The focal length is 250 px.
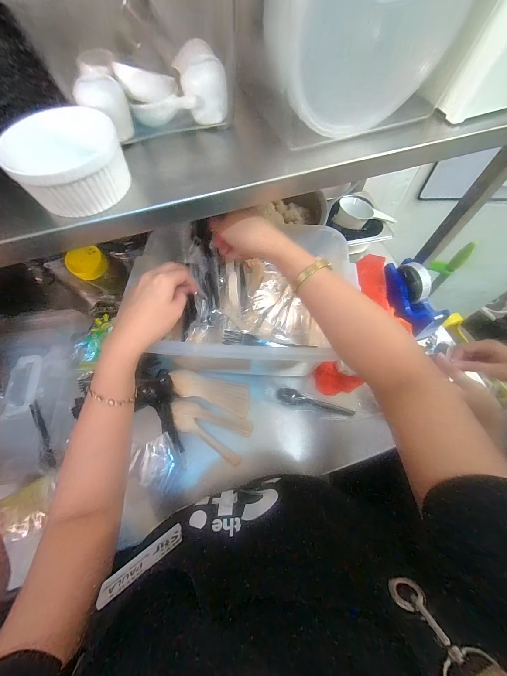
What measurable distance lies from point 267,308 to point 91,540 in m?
0.36

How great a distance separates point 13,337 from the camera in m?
0.52

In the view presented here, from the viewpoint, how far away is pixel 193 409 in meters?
0.48

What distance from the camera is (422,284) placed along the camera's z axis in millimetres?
478

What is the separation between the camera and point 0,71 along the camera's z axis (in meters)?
0.23

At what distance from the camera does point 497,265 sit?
1156 mm

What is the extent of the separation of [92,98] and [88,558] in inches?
17.55

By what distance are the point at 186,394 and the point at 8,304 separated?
427mm

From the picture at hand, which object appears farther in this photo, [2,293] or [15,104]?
[2,293]

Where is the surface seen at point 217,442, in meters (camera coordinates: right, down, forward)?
(-0.066, 0.191, 0.459)

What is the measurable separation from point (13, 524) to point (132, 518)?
0.650 feet

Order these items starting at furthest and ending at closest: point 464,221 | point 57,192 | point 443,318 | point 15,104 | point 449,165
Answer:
point 449,165
point 443,318
point 464,221
point 15,104
point 57,192

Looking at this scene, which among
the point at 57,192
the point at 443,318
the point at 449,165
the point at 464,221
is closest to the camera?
the point at 57,192

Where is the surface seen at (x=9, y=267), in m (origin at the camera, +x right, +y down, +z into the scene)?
(-0.491, -0.142, 0.508)

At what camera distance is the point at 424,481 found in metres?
0.23

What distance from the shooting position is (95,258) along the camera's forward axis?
18.79 inches

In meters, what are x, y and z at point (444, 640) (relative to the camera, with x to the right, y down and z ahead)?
(0.102, 0.161, 0.134)

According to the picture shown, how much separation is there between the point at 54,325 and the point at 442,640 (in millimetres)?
719

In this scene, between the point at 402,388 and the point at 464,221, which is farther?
the point at 464,221

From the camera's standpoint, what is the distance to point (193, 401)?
485 mm

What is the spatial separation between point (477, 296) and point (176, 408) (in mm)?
1525

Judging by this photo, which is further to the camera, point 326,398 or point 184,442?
point 326,398

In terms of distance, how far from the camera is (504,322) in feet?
4.89
